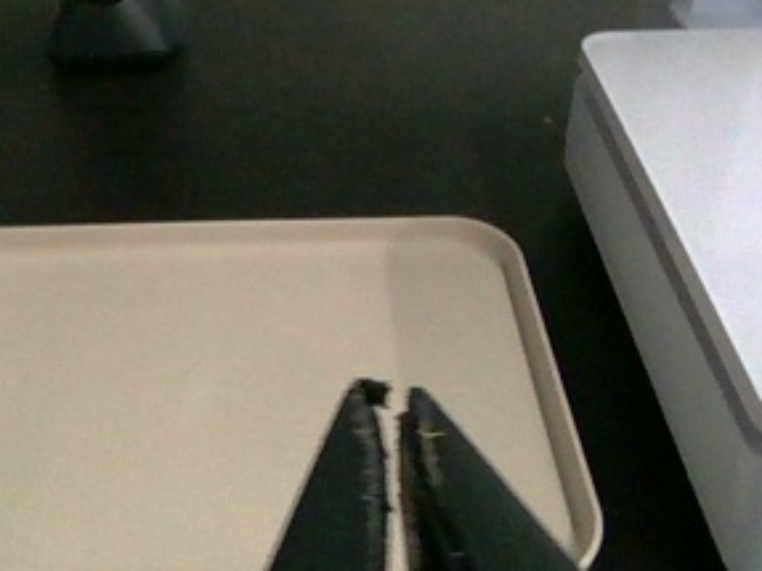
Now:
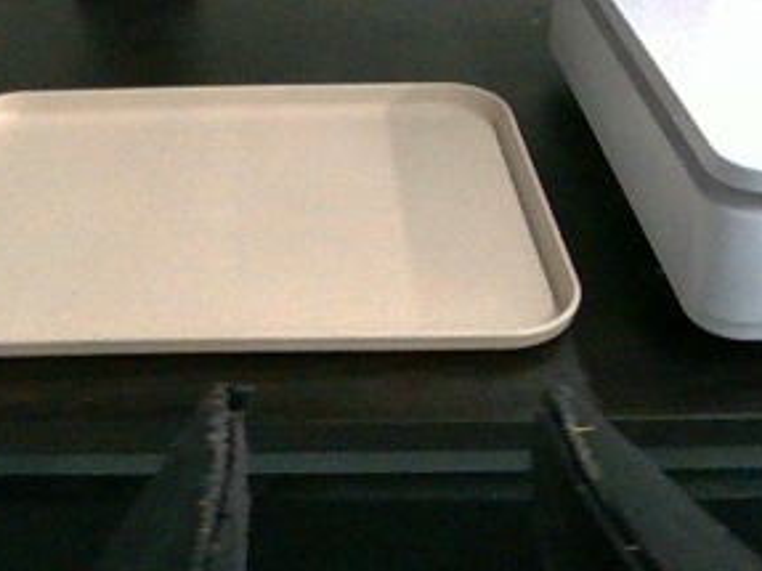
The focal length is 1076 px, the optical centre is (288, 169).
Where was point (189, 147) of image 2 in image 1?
[168, 297]
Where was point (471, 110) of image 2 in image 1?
[478, 248]
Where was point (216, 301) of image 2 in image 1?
[191, 520]
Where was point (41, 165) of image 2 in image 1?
[4, 322]
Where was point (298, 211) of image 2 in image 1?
[286, 390]
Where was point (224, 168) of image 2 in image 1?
[205, 328]
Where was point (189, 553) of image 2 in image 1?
on the gripper
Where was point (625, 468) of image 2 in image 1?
on the gripper
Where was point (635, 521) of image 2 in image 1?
on the gripper
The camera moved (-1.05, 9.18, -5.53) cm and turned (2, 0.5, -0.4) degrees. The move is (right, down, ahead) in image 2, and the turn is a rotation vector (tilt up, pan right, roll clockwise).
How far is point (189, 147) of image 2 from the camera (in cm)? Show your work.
Same point in image 1: (168, 297)
Lens distortion: small
With the camera's turn undone = (168, 297) rotated by (-2, -0.5, 0.4) degrees = (157, 335)
Disparity in y = 335 - 147 = 188 px
Pixels from centre = 335 - 169 = 166 px
Depth = (focal length * move down - pixels from centre * move ahead) / disparity = (1076 * 9.18 - 166 * (-5.53)) / 188 = (9877.68 - (-917.98)) / 188 = 10795.66 / 188 = 57.4 cm
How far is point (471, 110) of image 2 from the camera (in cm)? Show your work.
Same point in image 1: (478, 248)
Lens distortion: small
With the camera's turn undone = (478, 248) rotated by (-2, -0.5, 0.4) degrees = (468, 287)
Disparity in y = 287 - 110 = 177 px
Pixels from centre = 287 - 169 = 118 px
Depth = (focal length * move down - pixels from centre * move ahead) / disparity = (1076 * 9.18 - 118 * (-5.53)) / 177 = (9877.68 - (-652.54)) / 177 = 10530.22 / 177 = 59.5 cm
